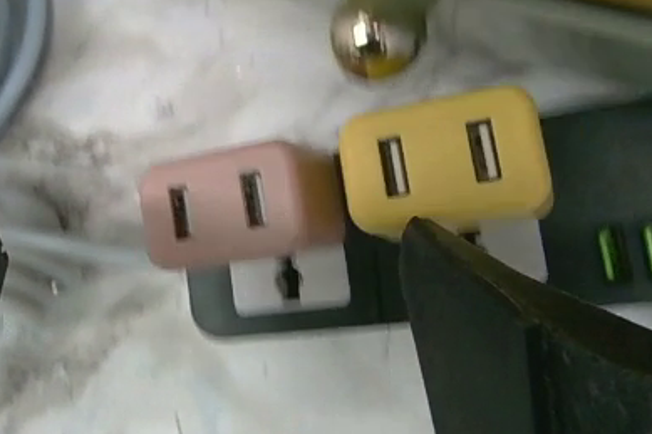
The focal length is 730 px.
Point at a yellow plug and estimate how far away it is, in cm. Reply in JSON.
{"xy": [441, 156], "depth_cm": 14.5}
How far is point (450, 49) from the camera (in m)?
0.220
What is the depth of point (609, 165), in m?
0.190
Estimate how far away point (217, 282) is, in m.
0.212
